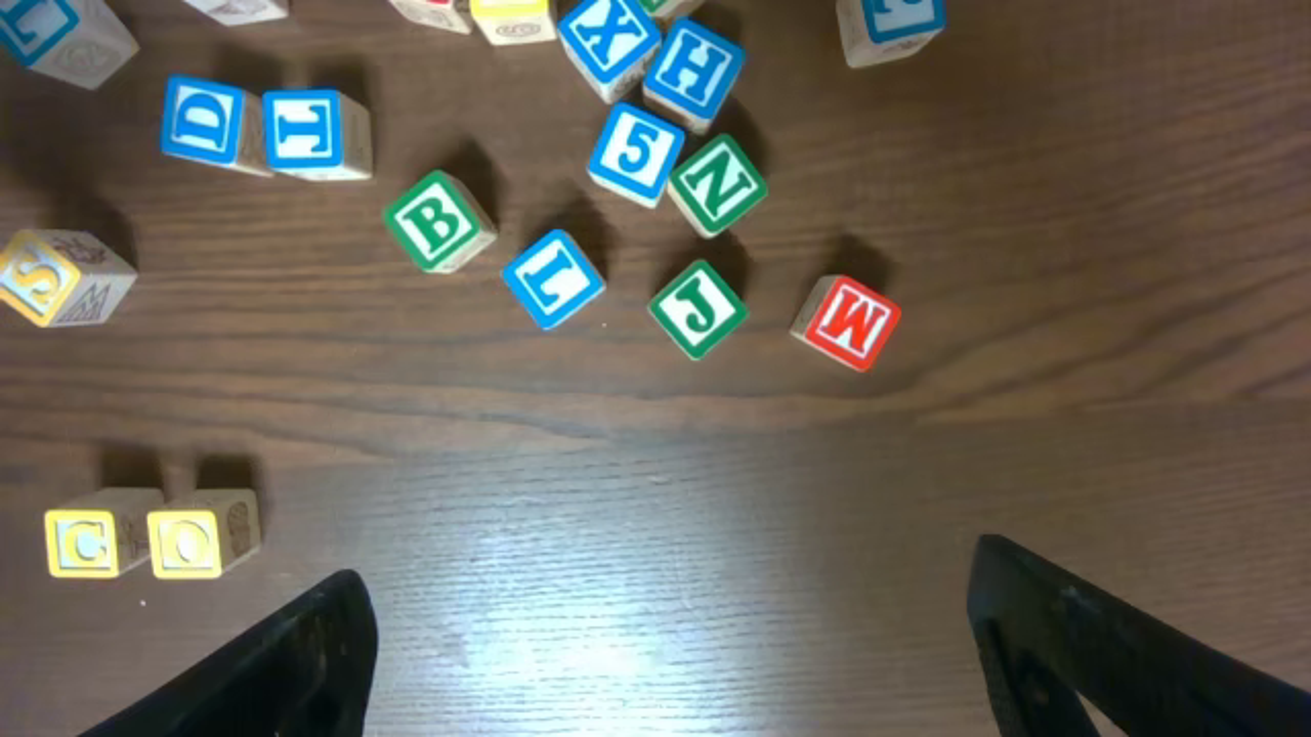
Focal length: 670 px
From the viewpoint of someone looking out from the camera, is the wooden block at column 207, row 535 on their right or left? Answer: left
To guide a person at the camera from the yellow block at column 37, row 275 to the blue block at column 554, row 277, do I say go left or right? Answer: right
After trading the spots of the wooden block at column 207, row 535 and the blue block at column 554, row 277, which way would the blue block at column 554, row 277 have moved in the picture, left or right? Answer: left
